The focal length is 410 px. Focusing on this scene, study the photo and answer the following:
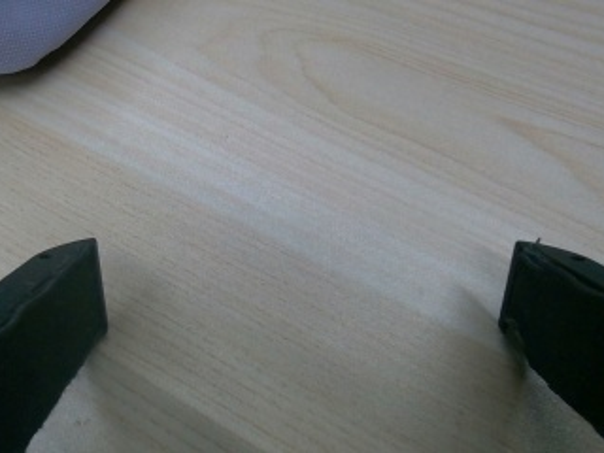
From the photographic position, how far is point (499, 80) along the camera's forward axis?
14.0 centimetres

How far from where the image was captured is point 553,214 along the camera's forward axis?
0.118 meters

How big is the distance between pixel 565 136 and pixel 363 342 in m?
0.091

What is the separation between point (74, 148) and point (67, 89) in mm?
25

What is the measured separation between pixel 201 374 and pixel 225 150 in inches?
2.46

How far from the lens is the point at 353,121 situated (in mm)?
127

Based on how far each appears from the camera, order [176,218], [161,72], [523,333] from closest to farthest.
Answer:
[523,333]
[176,218]
[161,72]

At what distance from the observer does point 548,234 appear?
0.375ft

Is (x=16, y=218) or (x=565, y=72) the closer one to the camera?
(x=16, y=218)

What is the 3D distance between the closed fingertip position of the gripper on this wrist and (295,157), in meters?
0.027

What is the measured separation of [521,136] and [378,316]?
0.243 ft

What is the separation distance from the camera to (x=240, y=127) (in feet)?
0.403

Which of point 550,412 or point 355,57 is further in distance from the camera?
point 355,57

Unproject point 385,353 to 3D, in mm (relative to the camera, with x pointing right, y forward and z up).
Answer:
(19, 96, -29)

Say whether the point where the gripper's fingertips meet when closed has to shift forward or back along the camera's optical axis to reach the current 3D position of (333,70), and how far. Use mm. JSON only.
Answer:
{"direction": "forward", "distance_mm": 24}

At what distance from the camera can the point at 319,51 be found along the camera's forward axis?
0.461ft

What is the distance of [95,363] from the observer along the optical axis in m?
0.089

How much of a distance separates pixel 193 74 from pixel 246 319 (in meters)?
0.083

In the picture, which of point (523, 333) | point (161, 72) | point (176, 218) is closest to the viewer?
point (523, 333)

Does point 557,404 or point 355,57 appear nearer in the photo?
point 557,404

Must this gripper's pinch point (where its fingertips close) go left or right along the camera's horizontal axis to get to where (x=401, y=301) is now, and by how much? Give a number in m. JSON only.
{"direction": "right", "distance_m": 0.025}

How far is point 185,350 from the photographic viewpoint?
3.63 inches

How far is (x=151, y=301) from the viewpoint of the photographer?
0.097 m

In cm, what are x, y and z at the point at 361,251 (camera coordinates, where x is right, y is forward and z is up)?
(1.5, 10.7, -0.7)

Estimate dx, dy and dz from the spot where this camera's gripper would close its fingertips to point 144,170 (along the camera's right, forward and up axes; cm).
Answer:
(-4.4, 0.1, 2.2)

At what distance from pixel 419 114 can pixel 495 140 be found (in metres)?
0.023

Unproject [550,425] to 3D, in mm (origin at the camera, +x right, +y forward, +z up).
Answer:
(53, 92, -43)
